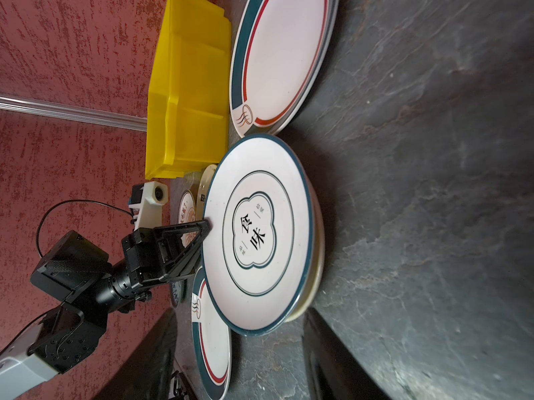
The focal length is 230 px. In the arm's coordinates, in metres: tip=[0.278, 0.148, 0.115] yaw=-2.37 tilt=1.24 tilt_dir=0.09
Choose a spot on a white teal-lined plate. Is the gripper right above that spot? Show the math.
White teal-lined plate: at (259, 204)
Spot straight below the gripper: (388, 295)
Gap right in the picture ≈ -0.108 m
Gap up in the picture ≈ 0.064 m
Picture right, in the arm's axes = (cos(yaw), sin(yaw)) = (cos(-2.37), sin(-2.37)) = (-0.717, -0.697)
Picture up, in the arm's axes = (-sin(yaw), cos(yaw)) = (0.697, -0.717)
Move = gap right × picture right + gap up × picture up = -0.108 × (-0.717, -0.697) + 0.064 × (0.697, -0.717) = (0.122, 0.029) m
Target = tip + move = (0.278, 0.148) + (0.122, 0.029) = (0.400, 0.177) m
Length of the move = √(0.122² + 0.029²) = 0.125 m
Lined up (within 0.02 m)? 0.125 ≥ 0.02, so no
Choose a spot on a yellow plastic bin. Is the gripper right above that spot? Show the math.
Yellow plastic bin: at (188, 107)
Spot straight below the gripper: (388, 295)
Gap right in the picture ≈ -0.206 m
Gap up in the picture ≈ 0.205 m
Picture right, in the arm's axes = (cos(yaw), sin(yaw)) = (cos(-2.37), sin(-2.37)) = (-0.717, -0.697)
Picture up, in the arm's axes = (-sin(yaw), cos(yaw)) = (0.697, -0.717)
Move = gap right × picture right + gap up × picture up = -0.206 × (-0.717, -0.697) + 0.205 × (0.697, -0.717) = (0.291, -0.003) m
Target = tip + move = (0.278, 0.148) + (0.291, -0.003) = (0.569, 0.145) m
Length of the move = √(0.291² + (-0.003)²) = 0.291 m
Lined up (within 0.02 m)? 0.291 ≥ 0.02, so no
